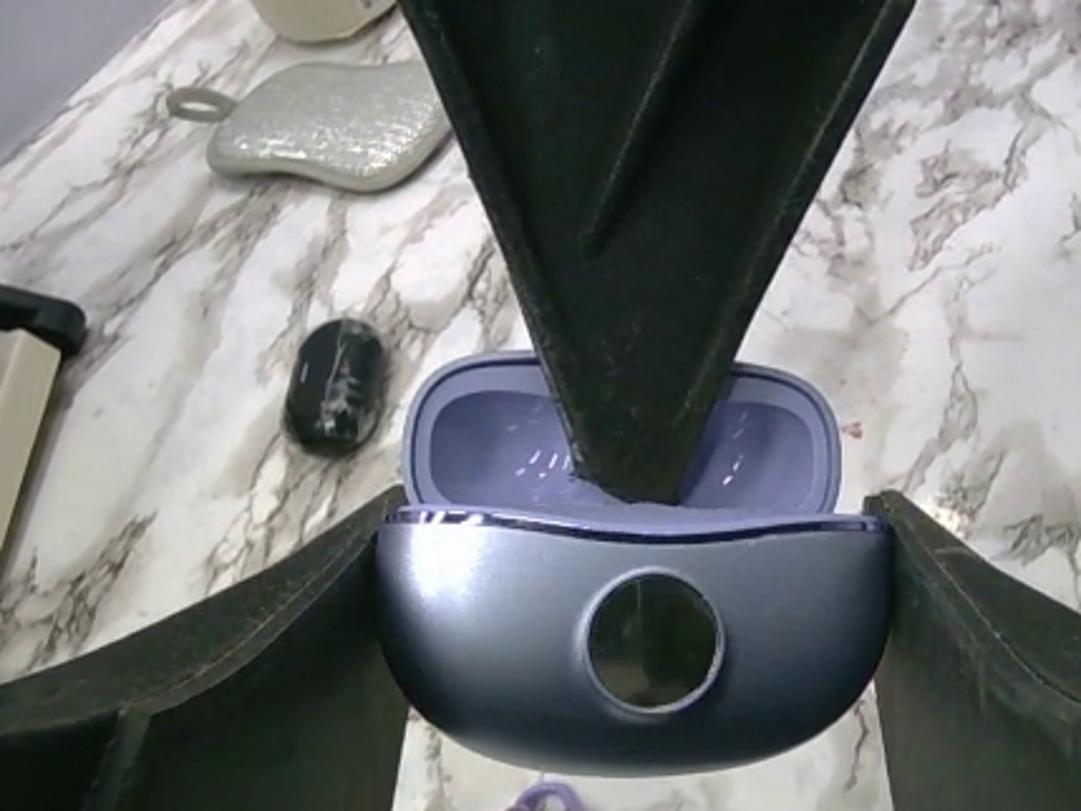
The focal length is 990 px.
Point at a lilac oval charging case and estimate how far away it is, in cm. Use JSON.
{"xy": [573, 630], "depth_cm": 10.9}
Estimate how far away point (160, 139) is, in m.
0.60
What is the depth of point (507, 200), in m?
0.13
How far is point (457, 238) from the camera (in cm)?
48.1
